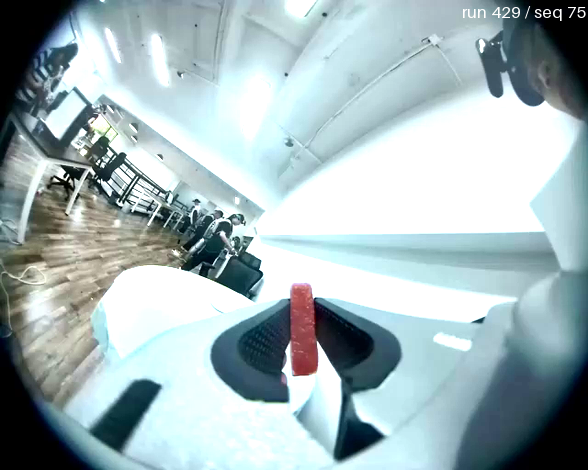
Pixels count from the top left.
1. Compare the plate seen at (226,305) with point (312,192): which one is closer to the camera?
That would be the plate seen at (226,305).
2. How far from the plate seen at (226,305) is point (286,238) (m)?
Estimated: 1.33 m.
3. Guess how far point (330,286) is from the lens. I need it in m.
0.95 m.
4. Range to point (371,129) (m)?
It's 1.55 m away.
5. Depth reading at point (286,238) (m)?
Point (286,238) sits about 1.98 m away.
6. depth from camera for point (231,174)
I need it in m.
Around 3.18 m.
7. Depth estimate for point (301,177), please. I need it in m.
I'd say 3.21 m.
